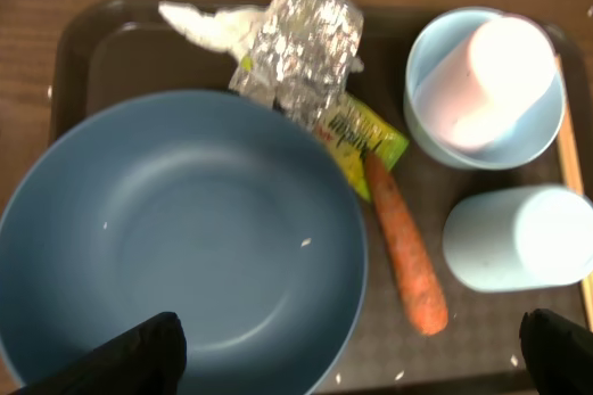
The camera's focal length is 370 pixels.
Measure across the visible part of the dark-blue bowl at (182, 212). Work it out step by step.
Actual size: about 20.0 cm
Edge pixels: (0, 223), (366, 268)
Size in pixels = sqrt((366 - 0)^2 + (268 - 223)^2) = 369 px
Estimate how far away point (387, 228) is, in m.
0.259
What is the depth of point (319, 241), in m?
0.256
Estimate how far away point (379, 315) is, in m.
0.267
